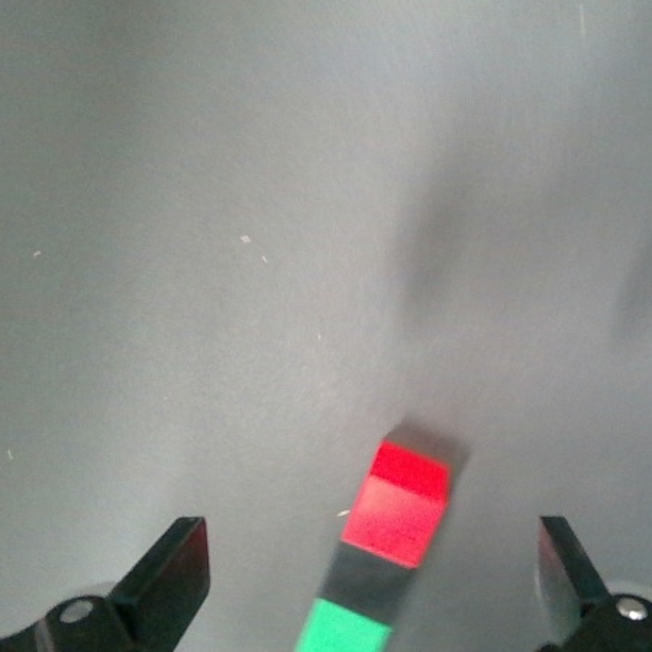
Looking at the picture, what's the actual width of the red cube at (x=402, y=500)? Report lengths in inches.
Somewhere near 1.4 in.
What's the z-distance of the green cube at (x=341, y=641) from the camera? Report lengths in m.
0.272 m, roughly.
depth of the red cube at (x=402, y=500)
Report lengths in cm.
Its depth is about 23.8 cm.
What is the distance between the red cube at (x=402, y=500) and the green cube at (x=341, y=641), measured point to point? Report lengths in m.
Around 0.091 m, point to point.
